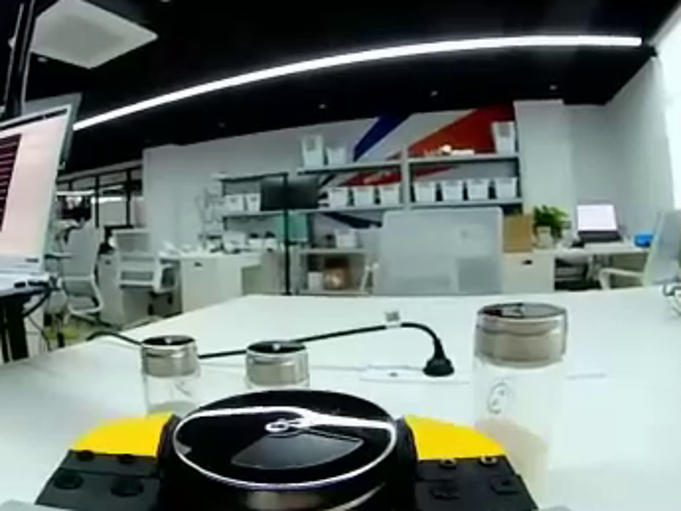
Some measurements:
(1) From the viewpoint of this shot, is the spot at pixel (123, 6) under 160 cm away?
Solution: No.
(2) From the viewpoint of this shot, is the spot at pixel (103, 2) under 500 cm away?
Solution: Yes.
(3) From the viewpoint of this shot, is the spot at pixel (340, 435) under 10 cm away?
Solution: Yes.
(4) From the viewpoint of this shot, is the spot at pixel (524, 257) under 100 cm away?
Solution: No.
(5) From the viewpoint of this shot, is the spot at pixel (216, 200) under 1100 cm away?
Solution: Yes.
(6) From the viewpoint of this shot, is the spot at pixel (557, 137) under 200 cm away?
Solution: No.
